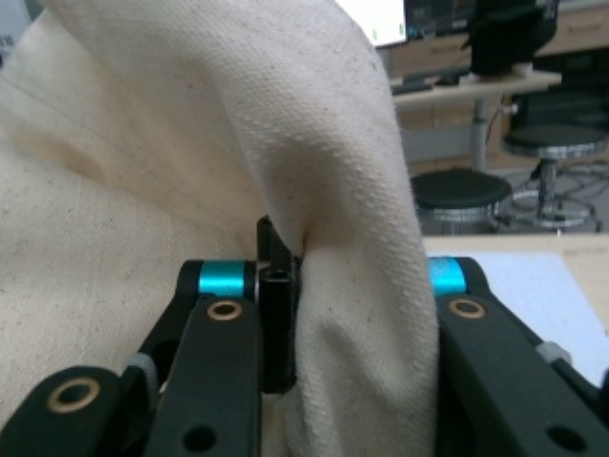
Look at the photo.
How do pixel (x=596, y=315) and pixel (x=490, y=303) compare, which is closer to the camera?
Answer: Pixel (x=490, y=303)
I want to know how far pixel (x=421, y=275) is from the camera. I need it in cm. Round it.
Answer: Roughly 7 centimeters
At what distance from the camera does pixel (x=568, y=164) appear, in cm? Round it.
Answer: Roughly 262 centimeters
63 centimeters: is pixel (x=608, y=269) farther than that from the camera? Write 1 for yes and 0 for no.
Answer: 0
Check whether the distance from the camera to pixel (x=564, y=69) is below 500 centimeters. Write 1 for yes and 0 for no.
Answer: 1
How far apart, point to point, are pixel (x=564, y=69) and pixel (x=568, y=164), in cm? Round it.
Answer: Roughly 58 centimeters
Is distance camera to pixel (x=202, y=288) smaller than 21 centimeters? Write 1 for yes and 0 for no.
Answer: 1
